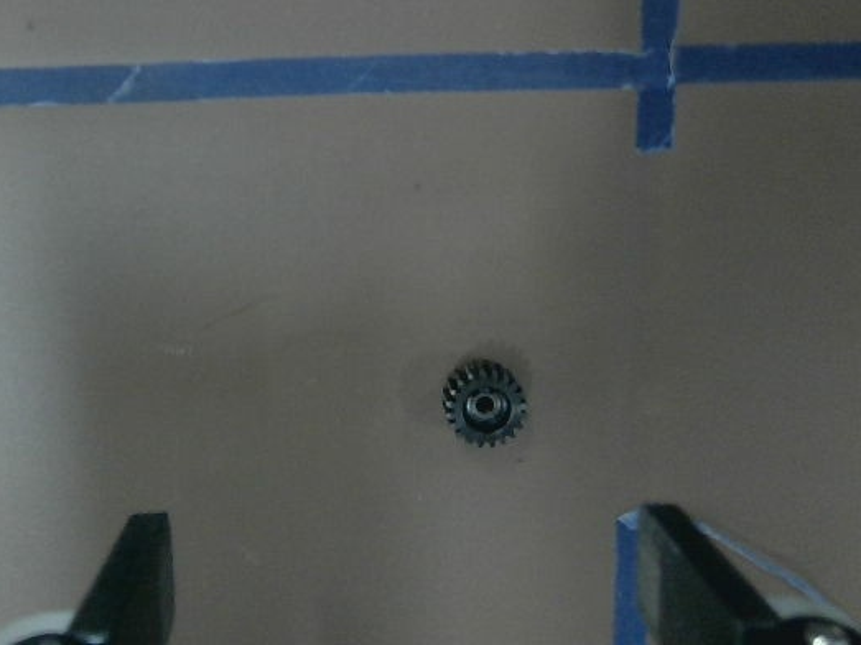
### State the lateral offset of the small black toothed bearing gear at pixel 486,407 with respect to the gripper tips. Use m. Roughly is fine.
Right: 0.03 metres.

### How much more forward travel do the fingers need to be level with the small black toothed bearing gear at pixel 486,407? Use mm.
53 millimetres.

